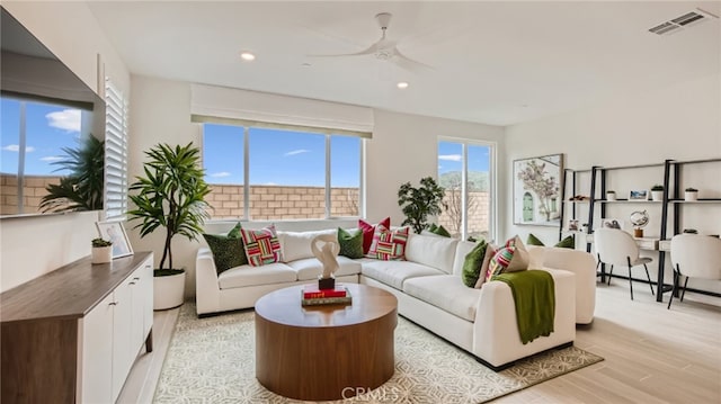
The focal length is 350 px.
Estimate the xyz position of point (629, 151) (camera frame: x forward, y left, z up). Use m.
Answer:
(5.04, -3.85, 0.73)

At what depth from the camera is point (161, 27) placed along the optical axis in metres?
2.96

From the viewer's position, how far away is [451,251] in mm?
3787

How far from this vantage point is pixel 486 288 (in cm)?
250

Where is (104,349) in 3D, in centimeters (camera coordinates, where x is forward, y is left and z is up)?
(162, 118, -68)

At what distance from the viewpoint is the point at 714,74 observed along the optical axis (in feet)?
13.5

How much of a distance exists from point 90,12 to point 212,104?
173 centimetres

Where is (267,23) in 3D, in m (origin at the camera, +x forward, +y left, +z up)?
(2.87, 0.76, 1.46)

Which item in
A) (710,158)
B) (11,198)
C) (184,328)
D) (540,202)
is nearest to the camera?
(11,198)

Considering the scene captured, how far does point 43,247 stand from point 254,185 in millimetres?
2913

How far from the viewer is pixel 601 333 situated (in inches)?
126

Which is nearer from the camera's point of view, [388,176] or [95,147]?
[95,147]

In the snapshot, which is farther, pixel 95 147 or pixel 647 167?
pixel 647 167

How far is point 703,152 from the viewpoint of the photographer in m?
4.30

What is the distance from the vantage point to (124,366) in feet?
6.57

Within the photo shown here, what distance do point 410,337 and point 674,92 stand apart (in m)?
4.68

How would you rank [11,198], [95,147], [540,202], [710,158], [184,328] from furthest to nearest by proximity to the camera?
[540,202], [710,158], [184,328], [95,147], [11,198]

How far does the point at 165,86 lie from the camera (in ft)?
14.0

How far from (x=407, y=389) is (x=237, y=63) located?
11.3 feet

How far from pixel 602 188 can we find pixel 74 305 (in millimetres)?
6278

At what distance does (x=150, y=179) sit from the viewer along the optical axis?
12.3ft

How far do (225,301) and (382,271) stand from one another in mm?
1675

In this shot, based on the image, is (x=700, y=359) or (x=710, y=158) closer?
(x=700, y=359)
